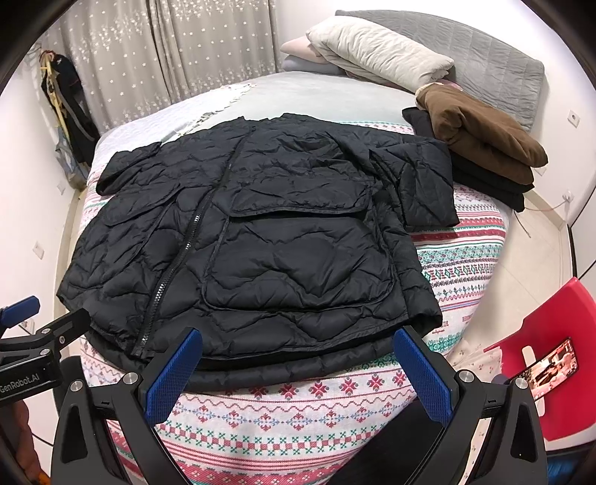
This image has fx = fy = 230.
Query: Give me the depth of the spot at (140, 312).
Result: 20.4cm.
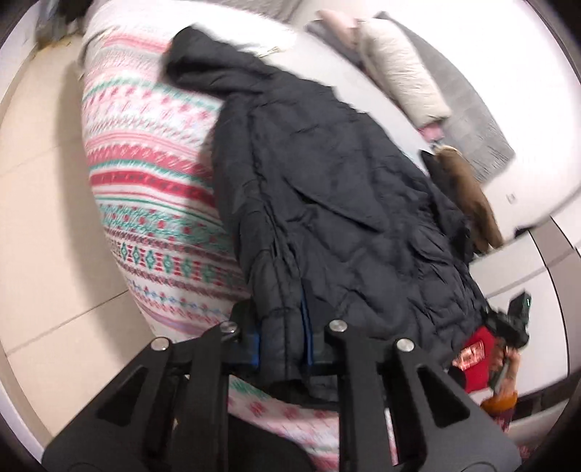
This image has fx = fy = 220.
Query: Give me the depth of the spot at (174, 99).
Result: 23.0cm.
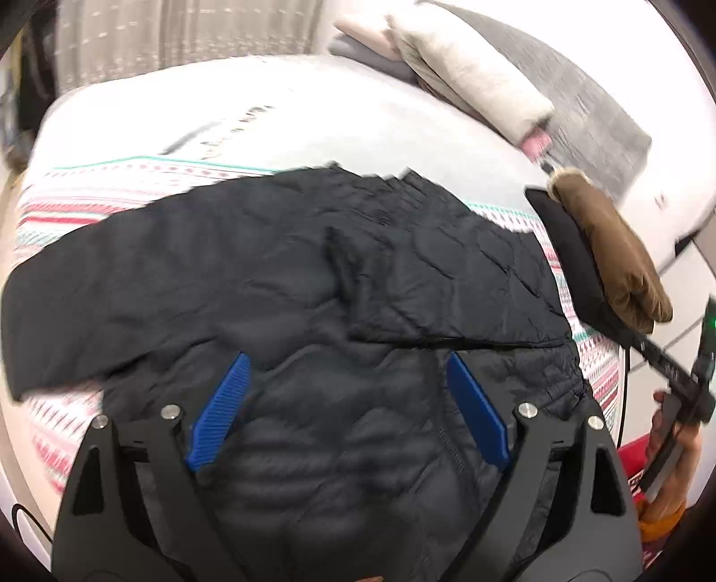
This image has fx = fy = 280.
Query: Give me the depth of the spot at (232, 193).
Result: 31.1cm.
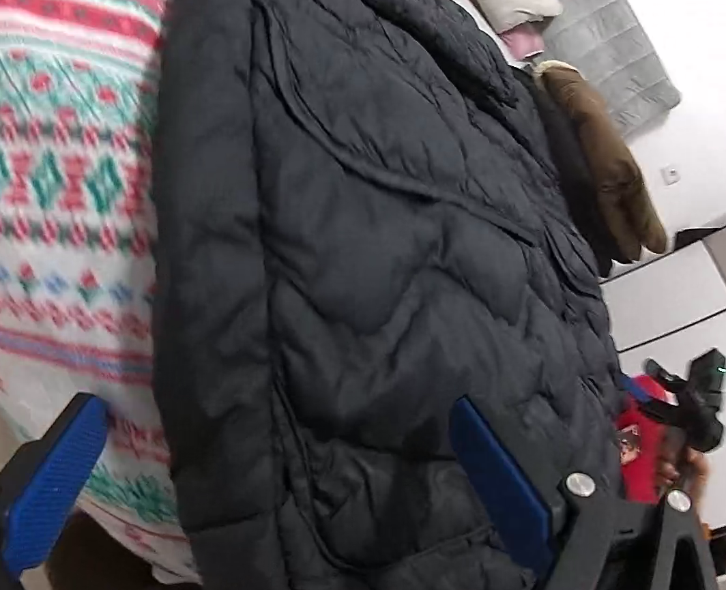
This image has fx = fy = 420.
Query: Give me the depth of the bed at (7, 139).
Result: 8.1cm.
